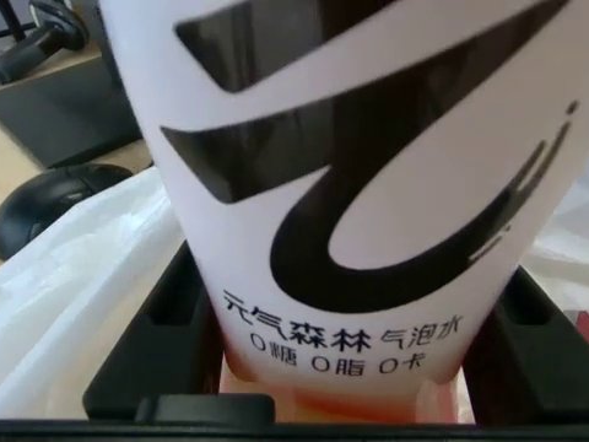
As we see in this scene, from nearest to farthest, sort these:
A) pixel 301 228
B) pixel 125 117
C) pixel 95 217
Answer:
pixel 301 228, pixel 95 217, pixel 125 117

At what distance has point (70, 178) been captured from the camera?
9.40 inches

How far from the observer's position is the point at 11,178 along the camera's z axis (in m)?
0.296

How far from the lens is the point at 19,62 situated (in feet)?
1.502

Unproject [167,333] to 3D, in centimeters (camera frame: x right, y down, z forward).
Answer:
(-2.4, 2.2, 7.7)

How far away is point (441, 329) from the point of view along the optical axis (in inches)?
2.70

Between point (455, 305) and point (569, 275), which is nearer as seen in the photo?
point (455, 305)

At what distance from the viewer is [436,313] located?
2.56 inches

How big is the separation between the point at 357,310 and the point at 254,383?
0.036 m

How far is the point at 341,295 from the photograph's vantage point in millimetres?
61

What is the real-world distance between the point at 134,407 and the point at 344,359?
0.035 metres

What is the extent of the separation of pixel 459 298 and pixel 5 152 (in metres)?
0.375

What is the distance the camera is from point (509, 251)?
0.202 feet

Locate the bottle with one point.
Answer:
(376, 172)

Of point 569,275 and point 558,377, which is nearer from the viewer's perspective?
point 558,377

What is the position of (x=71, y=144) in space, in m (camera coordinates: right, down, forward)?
(-0.171, -0.059, 0.312)

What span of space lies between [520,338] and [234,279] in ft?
0.176

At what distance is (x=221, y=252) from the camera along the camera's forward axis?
6.5 centimetres
